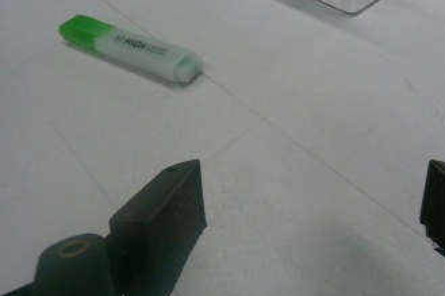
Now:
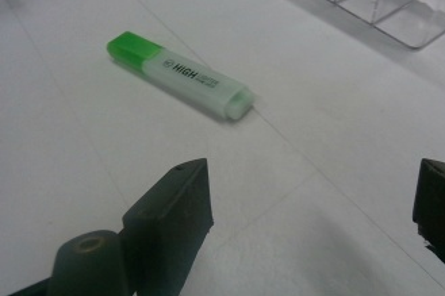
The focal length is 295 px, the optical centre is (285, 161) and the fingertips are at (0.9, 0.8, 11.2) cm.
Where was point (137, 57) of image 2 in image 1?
[88, 35]
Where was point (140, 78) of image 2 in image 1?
[93, 57]
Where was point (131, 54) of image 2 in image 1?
[83, 33]
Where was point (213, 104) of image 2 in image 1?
[162, 70]
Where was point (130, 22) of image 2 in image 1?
[83, 9]
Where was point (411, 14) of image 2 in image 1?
out of view
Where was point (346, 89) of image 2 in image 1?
[289, 51]
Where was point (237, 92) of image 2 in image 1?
[184, 57]
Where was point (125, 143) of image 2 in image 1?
[79, 113]
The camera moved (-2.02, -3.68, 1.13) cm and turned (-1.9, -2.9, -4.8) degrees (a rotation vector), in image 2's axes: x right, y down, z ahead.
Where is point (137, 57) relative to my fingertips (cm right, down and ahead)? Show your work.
Match in image 1: (88, 35)
Lens distortion: small
Without the rotation = (88, 35) rotated by (1.9, 2.9, 4.8) degrees = (117, 12)
Disparity in y = 12 - 57 = -45 px
Pixels from centre = 12 - 161 = -149 px
Depth = (focal length × move down - pixels from centre × move ahead) / disparity = (295 × (-3.68) - (-149) × 1.13) / (-45) = (-1085.6 - (-168.37)) / (-45) = -917.23 / (-45) = 20.4 cm
Right of the camera = (x - centre x) × depth / focal length = (137 - 285) × 20.4 / 295 = -10.2 cm
Down from the camera = (y - centre y) × depth / focal length = (57 - 161) × 20.4 / 295 = -7.2 cm
Offset = (right, down, depth) - fingertips = (-10.2, -7.2, 20.4) - (0.9, 0.8, 11.2) = (-11.1, -8.0, 9.2) cm
Between the fingers? no
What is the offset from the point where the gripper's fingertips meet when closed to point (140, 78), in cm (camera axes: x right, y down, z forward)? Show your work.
Match in image 1: (93, 57)
Lens distortion: small
Without the rotation = (93, 57) rotated by (1.9, 2.9, 4.8) degrees = (121, 34)
Disparity in y = 34 - 78 = -44 px
Pixels from centre = 34 - 161 = -127 px
Depth = (focal length × move down - pixels from centre × move ahead) / disparity = (295 × (-3.68) - (-127) × 1.13) / (-44) = (-1085.6 - (-143.51)) / (-44) = -942.09 / (-44) = 21.4 cm
Right of the camera = (x - centre x) × depth / focal length = (140 - 285) × 21.4 / 295 = -10.5 cm
Down from the camera = (y - centre y) × depth / focal length = (78 - 161) × 21.4 / 295 = -6.0 cm
Offset = (right, down, depth) - fingertips = (-10.5, -6.0, 21.4) - (0.9, 0.8, 11.2) = (-11.4, -6.8, 10.2) cm
Between the fingers? no
